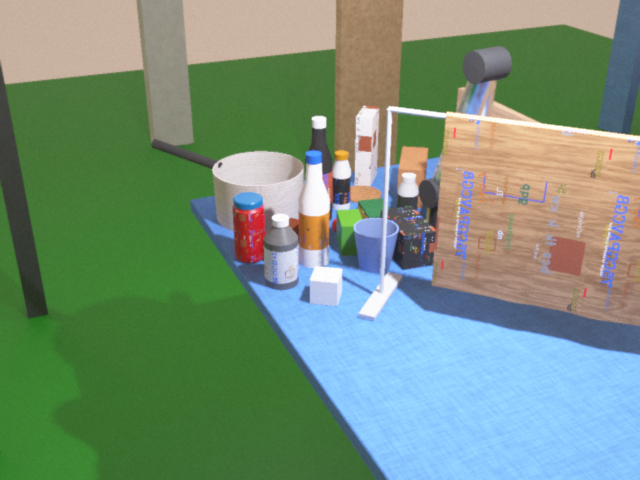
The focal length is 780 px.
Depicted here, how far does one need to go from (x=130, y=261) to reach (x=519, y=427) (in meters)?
2.39

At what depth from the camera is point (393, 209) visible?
63.45 inches

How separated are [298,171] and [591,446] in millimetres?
907

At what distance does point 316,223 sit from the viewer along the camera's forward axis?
1503mm

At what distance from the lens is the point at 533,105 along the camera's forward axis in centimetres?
513.9

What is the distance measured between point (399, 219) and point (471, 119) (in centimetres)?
38.2

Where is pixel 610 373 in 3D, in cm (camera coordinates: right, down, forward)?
(46.4, 21.3, 124.6)

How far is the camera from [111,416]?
2.39 metres

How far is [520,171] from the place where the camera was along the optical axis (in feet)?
4.03

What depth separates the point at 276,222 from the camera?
1.43m

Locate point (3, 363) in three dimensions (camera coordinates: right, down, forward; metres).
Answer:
(-1.065, 0.416, 2.625)

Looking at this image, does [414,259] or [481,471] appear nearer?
[481,471]

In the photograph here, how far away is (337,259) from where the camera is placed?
5.184 feet

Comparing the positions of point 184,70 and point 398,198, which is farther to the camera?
point 184,70

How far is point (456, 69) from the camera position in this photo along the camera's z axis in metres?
5.93

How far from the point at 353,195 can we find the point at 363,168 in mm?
79

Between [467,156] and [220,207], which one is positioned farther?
[220,207]
